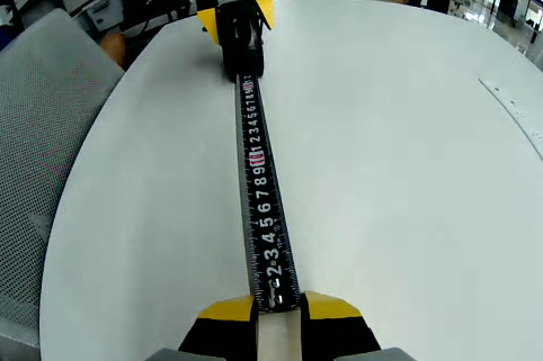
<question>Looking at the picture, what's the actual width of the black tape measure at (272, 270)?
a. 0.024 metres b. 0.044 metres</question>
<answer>a</answer>
